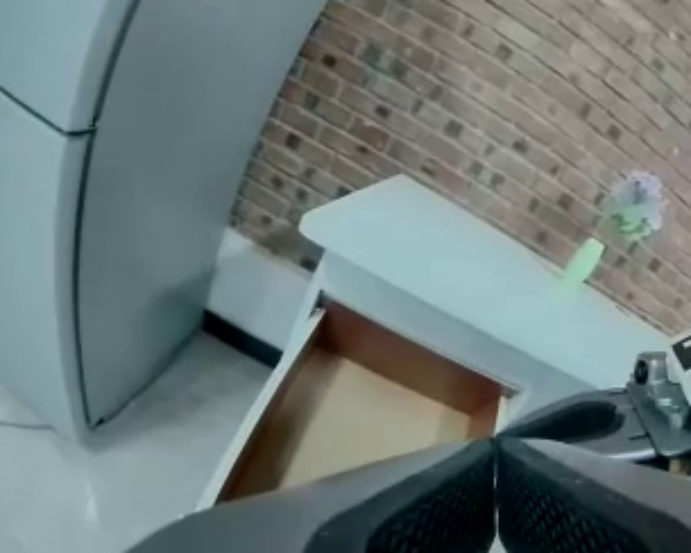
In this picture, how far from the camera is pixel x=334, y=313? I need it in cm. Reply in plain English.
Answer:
The depth of pixel x=334, y=313 is 48.4 cm.
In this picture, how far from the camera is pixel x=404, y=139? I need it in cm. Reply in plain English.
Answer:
The depth of pixel x=404, y=139 is 88.3 cm.
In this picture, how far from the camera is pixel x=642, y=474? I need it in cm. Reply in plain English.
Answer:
The depth of pixel x=642, y=474 is 5.6 cm.
